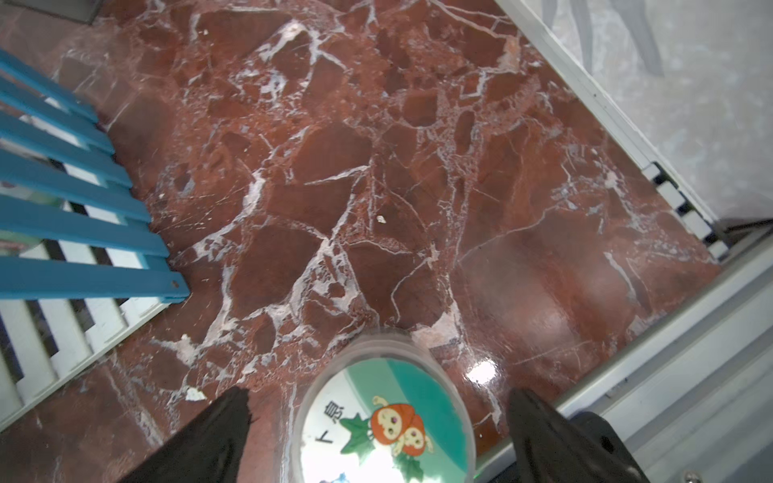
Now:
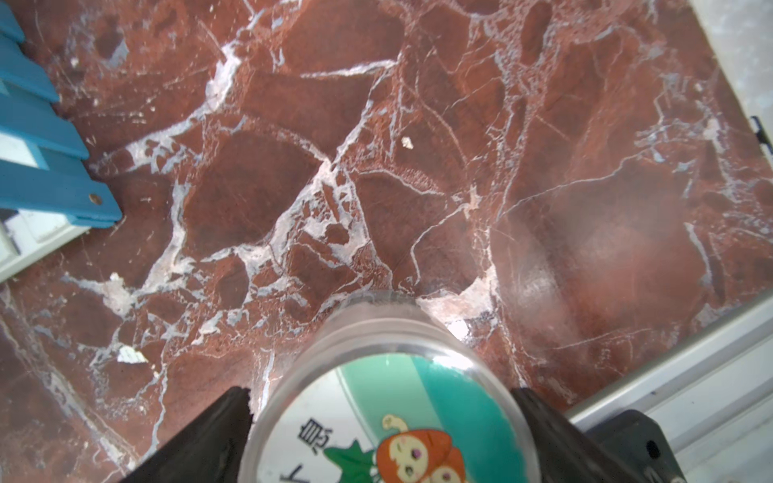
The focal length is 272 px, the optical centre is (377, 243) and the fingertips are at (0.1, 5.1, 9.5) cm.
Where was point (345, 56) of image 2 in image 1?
[333, 167]
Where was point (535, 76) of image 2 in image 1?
[468, 161]
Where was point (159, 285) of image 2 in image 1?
[214, 340]
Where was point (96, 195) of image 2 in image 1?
[175, 281]
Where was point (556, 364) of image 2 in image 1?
[517, 377]
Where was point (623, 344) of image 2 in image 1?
[570, 356]
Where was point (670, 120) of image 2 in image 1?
[576, 177]
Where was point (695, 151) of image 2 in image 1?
[601, 198]
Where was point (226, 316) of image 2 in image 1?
[260, 359]
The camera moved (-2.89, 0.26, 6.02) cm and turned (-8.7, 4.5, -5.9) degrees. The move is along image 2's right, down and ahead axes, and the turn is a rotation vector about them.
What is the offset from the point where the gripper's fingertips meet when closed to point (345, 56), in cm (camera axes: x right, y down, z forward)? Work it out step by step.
Match in image 1: (333, 167)
Lens distortion: small, but non-square pixels can throw off triangulation
Depth ≈ 16.3 cm
Right of the camera ≈ -2.0 cm
Down from the camera ≈ -10.5 cm
Offset = (right, down, depth) - fingertips = (-2.0, -10.5, 16.3) - (0.1, 5.1, 9.5) = (-2.1, -15.6, 6.8) cm
Between the fingers? no
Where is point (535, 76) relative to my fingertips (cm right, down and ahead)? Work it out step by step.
Match in image 1: (468, 161)
Lens distortion: small
Corrected for the turn = (468, 161) rotated by (8.7, -4.5, 5.9) degrees = (459, 125)
Parallax in x = 459 - 535 = -76 px
Pixels from centre = 459 - 377 = 82 px
Depth = (focal length · move right - pixels from centre · move ahead) / parallax = (272 · (-2.89) - 82 · 6.02) / (-76) = (-786.08 - 493.64) / (-76) = -1279.72 / (-76) = 16.8 cm
Right of the camera ≈ 9.8 cm
Down from the camera ≈ -9.7 cm
Offset = (right, down, depth) - fingertips = (9.8, -9.7, 16.8) - (0.1, 5.1, 9.5) = (9.7, -14.8, 7.3) cm
Between the fingers? no
